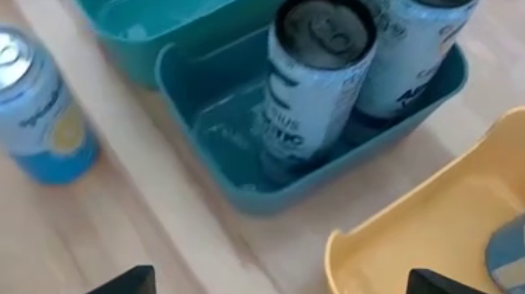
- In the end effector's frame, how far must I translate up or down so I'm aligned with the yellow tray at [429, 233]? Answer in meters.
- Down by 0.091 meters.
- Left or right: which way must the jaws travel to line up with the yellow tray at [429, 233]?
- Right.
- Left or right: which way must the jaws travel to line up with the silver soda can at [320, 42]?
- Right.
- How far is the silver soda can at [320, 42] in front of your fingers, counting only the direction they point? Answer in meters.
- 0.151 meters.
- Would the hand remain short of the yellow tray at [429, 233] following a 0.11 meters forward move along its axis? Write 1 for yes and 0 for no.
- 1
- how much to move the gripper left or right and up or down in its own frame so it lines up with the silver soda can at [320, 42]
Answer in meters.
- Right by 0.031 meters, up by 0.052 meters.
